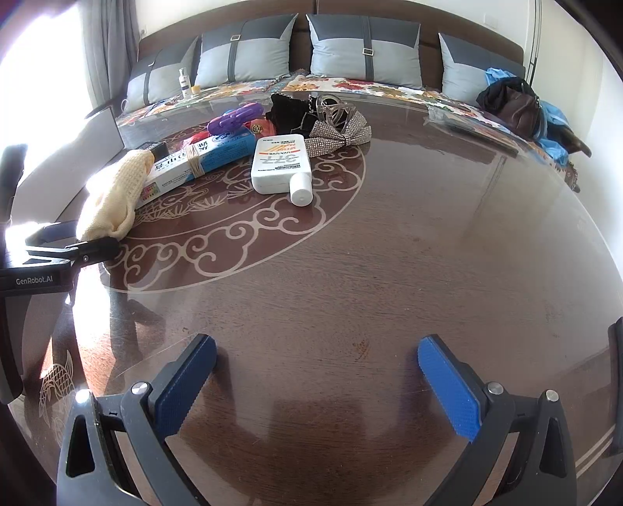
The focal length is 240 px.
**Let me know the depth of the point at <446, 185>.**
Looks like 19.9 centimetres.

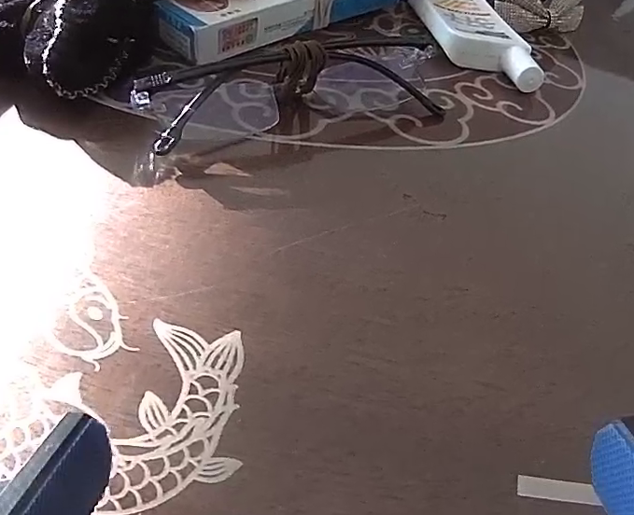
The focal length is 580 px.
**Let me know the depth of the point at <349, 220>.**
Looks like 19.2 centimetres.

